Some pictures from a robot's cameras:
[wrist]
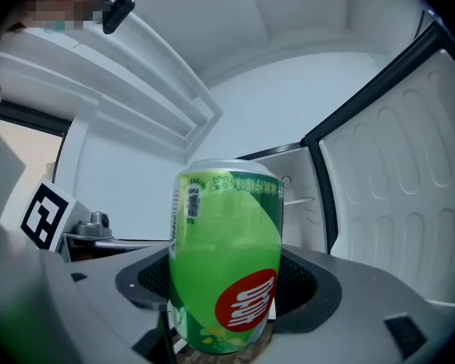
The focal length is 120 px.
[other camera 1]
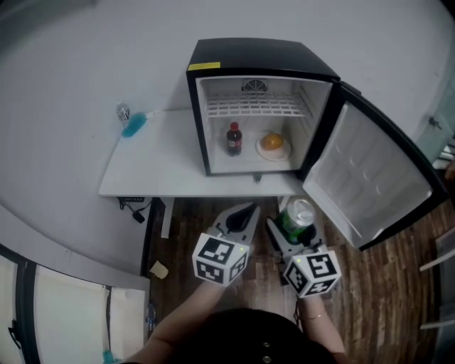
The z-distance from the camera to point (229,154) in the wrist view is 1025 mm.
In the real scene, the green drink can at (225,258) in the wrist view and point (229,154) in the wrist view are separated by 1003 mm, point to point.
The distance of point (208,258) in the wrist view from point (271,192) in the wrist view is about 58 mm.
